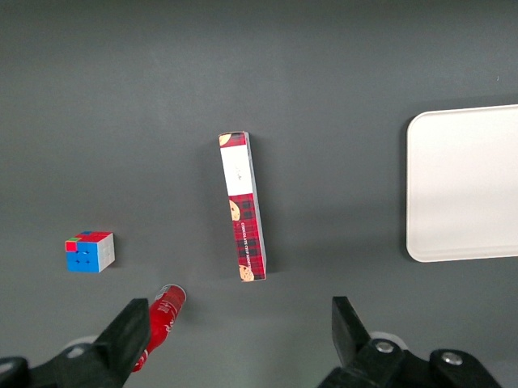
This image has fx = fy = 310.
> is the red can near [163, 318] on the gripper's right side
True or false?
False.
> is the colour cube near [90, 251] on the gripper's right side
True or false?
False.
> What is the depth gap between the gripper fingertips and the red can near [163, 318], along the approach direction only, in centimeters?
29.6
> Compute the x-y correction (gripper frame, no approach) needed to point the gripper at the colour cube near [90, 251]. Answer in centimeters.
left 27.0; down 9.5
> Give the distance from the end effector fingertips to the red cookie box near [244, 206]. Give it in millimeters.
312
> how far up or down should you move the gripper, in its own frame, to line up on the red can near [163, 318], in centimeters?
down 18.5
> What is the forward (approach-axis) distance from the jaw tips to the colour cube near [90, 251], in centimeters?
34.6
